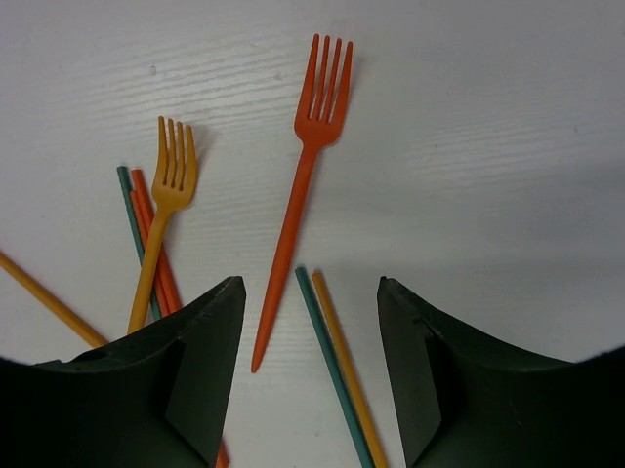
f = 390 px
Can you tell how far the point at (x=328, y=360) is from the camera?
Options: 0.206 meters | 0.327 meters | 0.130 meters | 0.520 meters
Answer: 0.206 meters
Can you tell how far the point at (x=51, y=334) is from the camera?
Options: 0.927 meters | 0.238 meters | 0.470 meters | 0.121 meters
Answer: 0.238 meters
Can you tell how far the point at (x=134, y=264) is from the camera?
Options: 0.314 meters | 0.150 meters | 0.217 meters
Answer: 0.217 meters
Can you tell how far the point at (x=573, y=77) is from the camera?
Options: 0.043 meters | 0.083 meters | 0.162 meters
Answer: 0.162 meters
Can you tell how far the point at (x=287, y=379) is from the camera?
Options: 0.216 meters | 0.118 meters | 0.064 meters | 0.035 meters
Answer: 0.216 meters
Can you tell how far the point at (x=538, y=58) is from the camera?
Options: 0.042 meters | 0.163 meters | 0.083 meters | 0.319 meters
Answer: 0.163 meters
